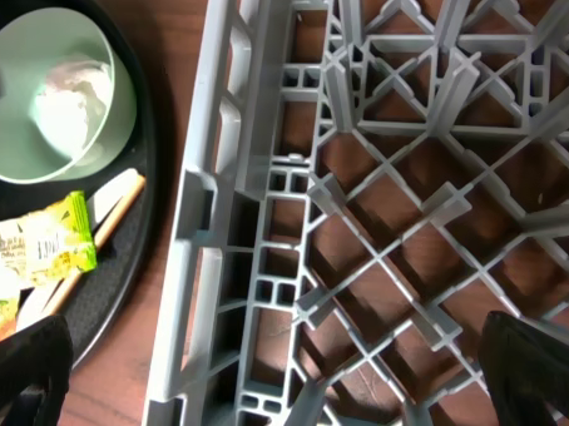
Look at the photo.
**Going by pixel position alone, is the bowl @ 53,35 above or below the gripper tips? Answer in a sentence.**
In the picture, the bowl @ 53,35 is above the gripper tips.

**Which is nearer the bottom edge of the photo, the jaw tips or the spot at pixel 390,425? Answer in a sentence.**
The spot at pixel 390,425 is closer to the bottom edge than the jaw tips.

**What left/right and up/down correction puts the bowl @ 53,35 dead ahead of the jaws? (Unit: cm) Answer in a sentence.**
It needs 16 cm to the left and 6 cm up.

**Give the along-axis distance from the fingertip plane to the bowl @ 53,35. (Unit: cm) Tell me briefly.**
Roughly 23 cm.

